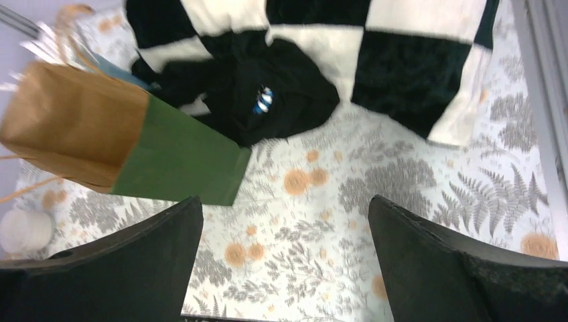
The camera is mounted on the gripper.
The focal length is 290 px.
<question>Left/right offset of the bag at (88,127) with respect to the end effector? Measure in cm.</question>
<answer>Roughly 31.5 cm to the left.</answer>
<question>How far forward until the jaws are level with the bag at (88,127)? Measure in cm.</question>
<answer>Roughly 25.5 cm ahead of the tips.</answer>
